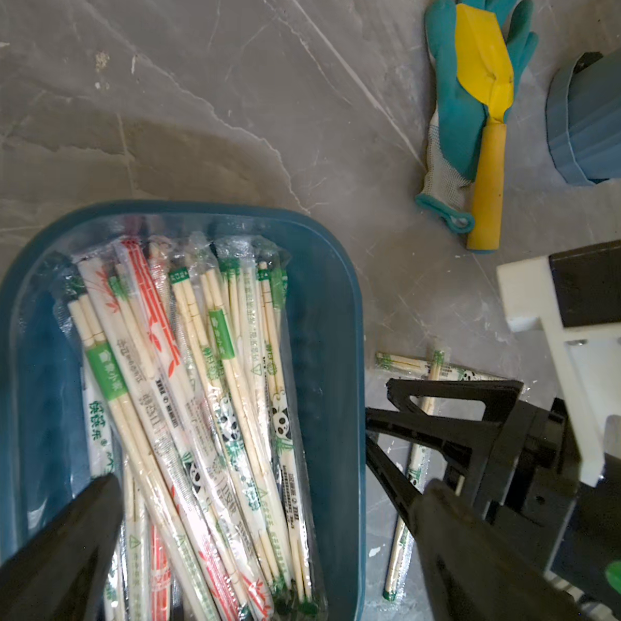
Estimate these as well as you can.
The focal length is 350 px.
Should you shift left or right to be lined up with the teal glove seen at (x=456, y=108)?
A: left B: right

B

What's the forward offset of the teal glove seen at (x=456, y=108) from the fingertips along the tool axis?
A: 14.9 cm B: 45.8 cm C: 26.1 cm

C

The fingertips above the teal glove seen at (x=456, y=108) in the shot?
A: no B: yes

A

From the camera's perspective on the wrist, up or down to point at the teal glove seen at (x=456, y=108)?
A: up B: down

A

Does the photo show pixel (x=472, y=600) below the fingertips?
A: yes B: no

A

